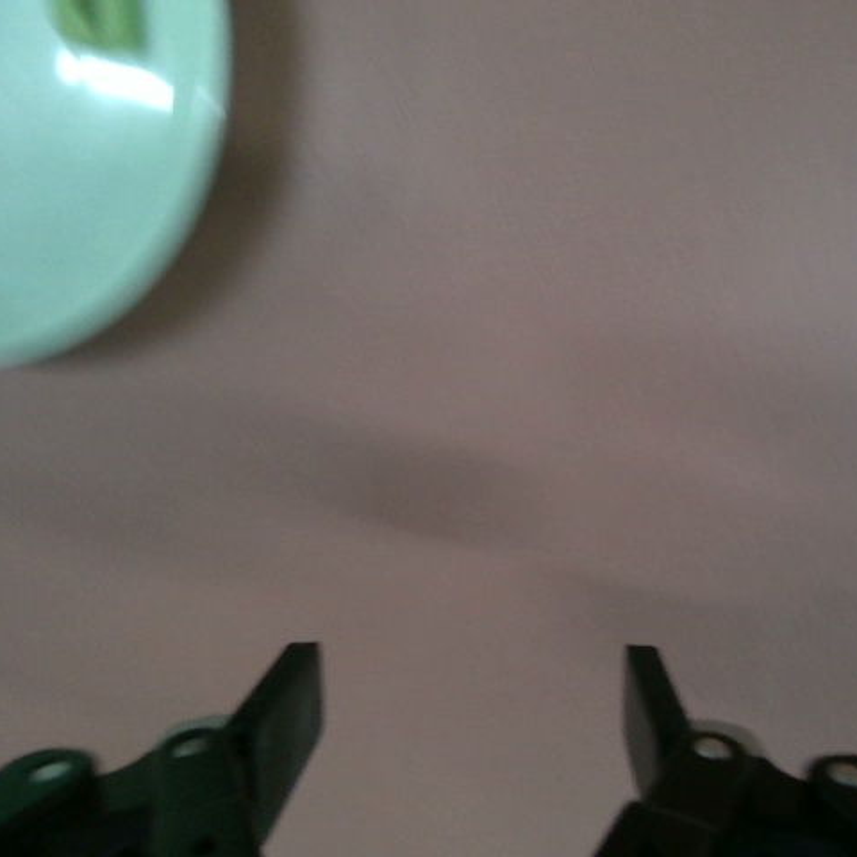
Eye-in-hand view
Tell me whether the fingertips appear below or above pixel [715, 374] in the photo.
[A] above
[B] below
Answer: [B] below
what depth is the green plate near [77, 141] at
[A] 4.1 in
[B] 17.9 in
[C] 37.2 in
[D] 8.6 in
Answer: [D] 8.6 in
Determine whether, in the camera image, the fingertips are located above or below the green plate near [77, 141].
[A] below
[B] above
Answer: [A] below
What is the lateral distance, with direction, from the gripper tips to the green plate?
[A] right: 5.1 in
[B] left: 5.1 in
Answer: [B] left: 5.1 in
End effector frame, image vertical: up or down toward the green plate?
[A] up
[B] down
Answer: [A] up
